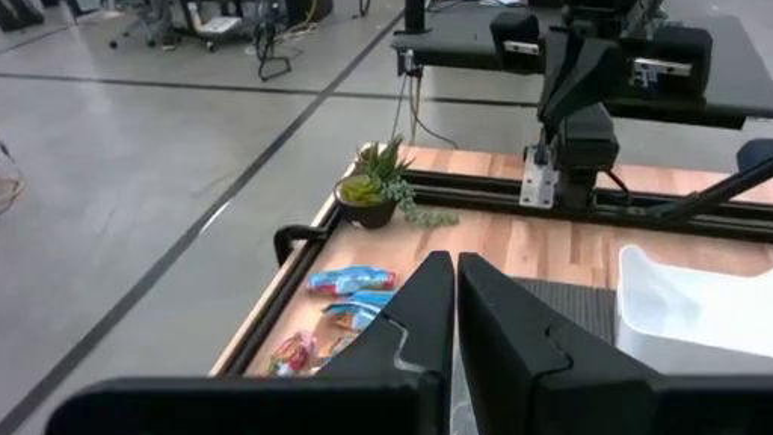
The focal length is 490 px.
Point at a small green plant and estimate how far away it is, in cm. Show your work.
Location: (360, 189)
Opposite edges: (340, 189), (381, 189)
Size in pixels = 381 - 340 = 41 px
Physical size ≈ 6.2 cm
Distance from the camera = focal length * physical size / size in pixels = 490 * 6.2 / 41 = 74.1 cm
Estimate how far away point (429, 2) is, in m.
1.232
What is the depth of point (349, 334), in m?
0.602
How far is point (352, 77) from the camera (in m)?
3.452
